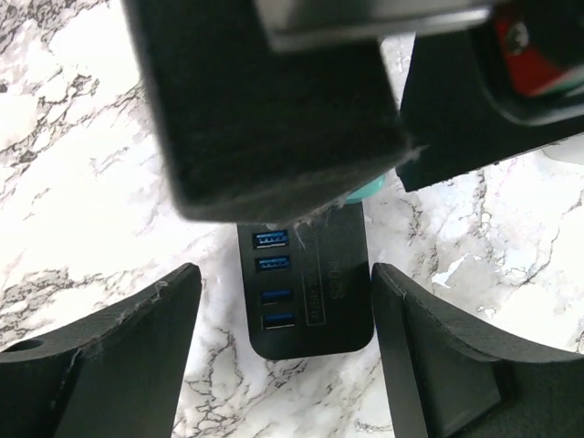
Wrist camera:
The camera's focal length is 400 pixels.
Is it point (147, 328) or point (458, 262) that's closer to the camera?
point (147, 328)
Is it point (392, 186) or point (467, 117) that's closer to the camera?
point (467, 117)
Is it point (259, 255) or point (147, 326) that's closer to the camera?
point (147, 326)
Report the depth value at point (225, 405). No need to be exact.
18 centimetres
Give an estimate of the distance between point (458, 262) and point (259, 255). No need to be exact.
9 centimetres
